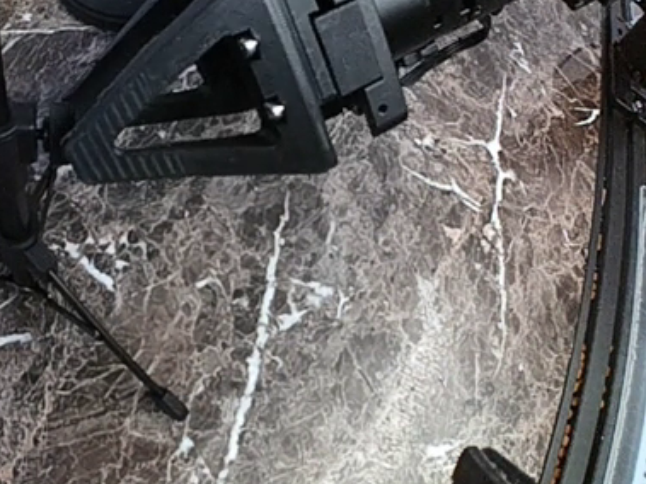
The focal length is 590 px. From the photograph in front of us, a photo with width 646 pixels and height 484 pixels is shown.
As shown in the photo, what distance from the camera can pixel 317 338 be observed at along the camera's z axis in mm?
345

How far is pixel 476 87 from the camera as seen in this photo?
0.505m

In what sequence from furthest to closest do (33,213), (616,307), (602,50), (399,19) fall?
1. (602,50)
2. (616,307)
3. (33,213)
4. (399,19)

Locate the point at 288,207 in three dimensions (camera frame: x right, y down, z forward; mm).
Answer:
(-22, -23, 379)

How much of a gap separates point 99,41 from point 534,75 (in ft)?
1.350

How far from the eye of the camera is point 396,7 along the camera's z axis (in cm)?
18.5

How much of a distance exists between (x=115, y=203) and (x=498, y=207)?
28.5 cm

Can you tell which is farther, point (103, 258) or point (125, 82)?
point (103, 258)

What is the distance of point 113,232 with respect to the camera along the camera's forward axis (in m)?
0.327

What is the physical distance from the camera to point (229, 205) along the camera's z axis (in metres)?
0.363

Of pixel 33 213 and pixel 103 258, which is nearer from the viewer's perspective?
pixel 33 213

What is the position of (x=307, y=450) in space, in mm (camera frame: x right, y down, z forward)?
(-6, 116, 313)

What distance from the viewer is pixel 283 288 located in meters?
0.351

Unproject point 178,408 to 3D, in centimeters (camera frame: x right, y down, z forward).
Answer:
(-7.2, 8.7, 28.8)

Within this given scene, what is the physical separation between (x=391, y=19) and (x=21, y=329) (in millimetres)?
242

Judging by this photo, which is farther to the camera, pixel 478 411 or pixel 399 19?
pixel 478 411

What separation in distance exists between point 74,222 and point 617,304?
0.418m

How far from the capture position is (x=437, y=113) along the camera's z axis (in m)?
0.469

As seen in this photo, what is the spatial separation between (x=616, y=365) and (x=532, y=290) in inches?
3.83

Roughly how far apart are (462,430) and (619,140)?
370mm

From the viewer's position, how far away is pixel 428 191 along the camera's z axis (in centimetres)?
42.7

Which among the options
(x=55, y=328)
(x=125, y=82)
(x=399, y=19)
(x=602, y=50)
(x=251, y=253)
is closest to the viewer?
(x=125, y=82)

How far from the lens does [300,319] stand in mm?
347
